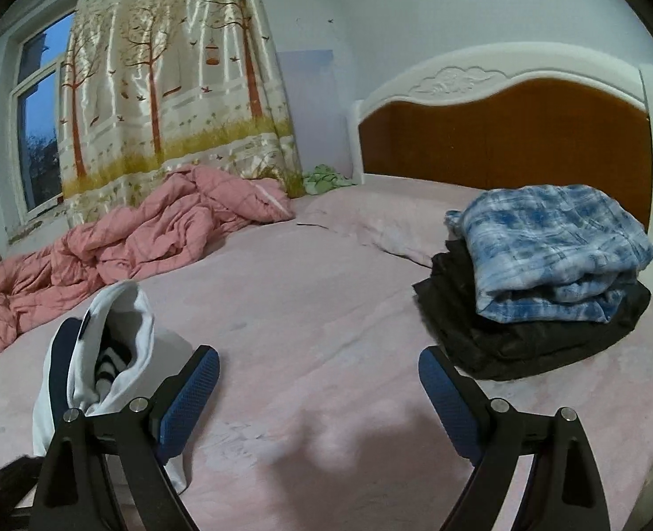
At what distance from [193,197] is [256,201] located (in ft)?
0.723

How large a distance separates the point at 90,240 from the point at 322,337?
0.769 m

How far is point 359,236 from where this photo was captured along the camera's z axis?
2.132 feet

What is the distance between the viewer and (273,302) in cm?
45.1

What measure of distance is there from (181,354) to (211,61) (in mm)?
1201

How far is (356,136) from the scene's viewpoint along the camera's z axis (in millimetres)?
1313

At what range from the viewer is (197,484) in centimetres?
15.5

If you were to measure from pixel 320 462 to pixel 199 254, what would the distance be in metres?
0.643

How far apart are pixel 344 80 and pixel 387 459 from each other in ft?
5.221

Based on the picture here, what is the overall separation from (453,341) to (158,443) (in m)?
0.258

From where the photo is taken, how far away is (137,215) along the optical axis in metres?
0.693

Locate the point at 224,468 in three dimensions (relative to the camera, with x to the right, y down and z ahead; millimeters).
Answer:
(-87, 174, 174)

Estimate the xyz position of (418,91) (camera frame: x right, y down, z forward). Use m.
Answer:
(0.348, -0.650, 0.827)

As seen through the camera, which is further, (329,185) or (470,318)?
(329,185)

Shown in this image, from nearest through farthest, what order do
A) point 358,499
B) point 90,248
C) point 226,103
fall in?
point 358,499, point 90,248, point 226,103

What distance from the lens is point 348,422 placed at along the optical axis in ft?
0.720

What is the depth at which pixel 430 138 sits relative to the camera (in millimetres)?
851

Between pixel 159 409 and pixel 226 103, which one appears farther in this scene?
pixel 226 103

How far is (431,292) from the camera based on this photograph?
0.323 meters

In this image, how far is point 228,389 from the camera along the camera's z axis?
10.66 inches

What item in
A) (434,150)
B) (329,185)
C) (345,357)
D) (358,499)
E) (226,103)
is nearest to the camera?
(358,499)

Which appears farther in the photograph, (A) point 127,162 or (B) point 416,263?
(A) point 127,162

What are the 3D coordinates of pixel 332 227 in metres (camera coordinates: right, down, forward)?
(0.018, -0.106, 0.756)
